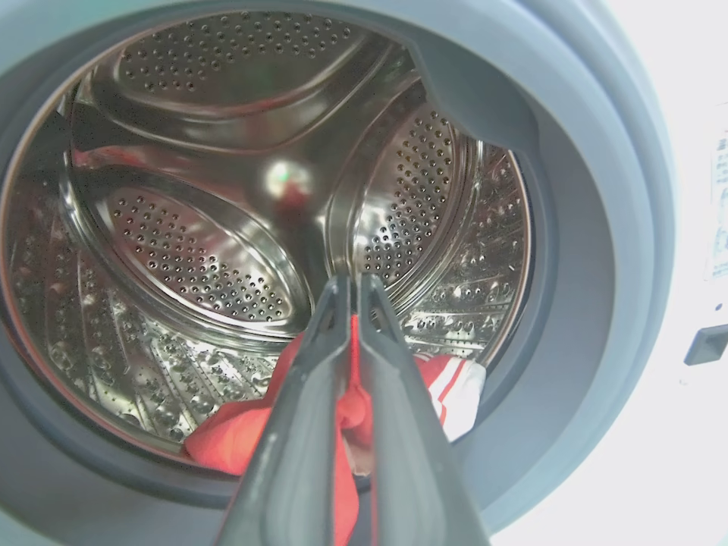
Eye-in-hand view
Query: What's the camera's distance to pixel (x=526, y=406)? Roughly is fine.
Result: 23 centimeters
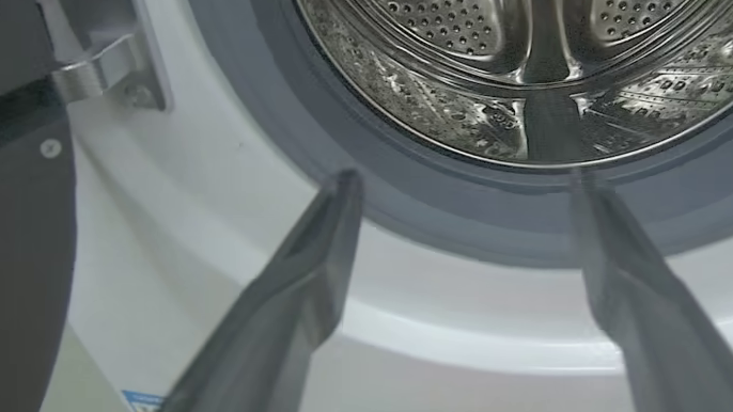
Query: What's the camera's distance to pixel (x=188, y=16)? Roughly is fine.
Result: 25 centimeters
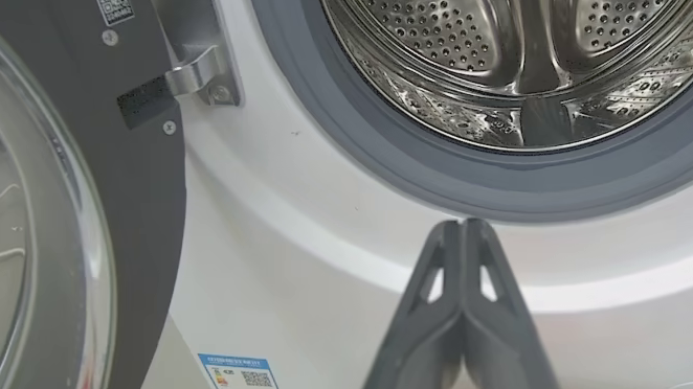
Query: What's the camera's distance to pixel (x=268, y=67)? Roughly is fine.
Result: 35 centimeters
